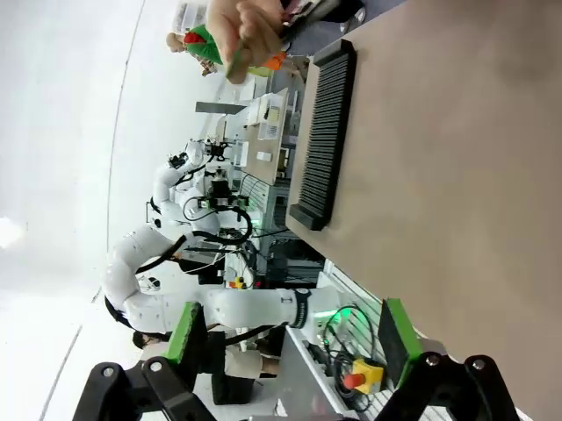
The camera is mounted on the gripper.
camera proximity pixel <133, 97> vs pixel <72, 367>: pixel <72, 367>
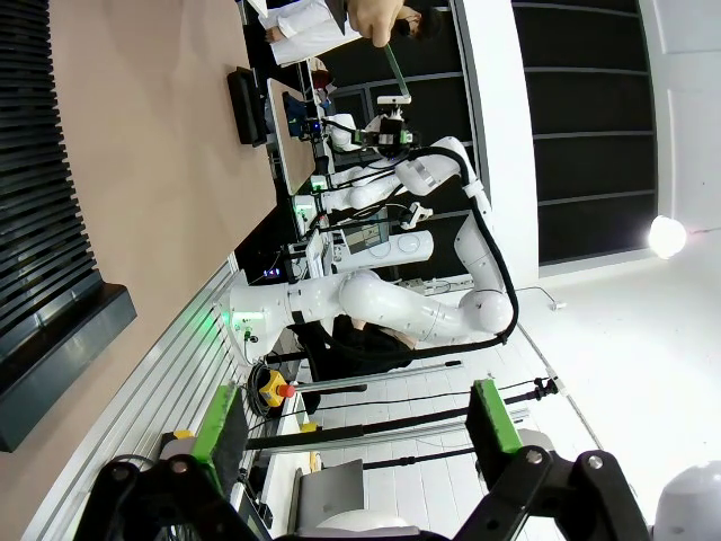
camera proximity pixel <533, 81> vs pixel <539, 285>: pixel <533, 81>
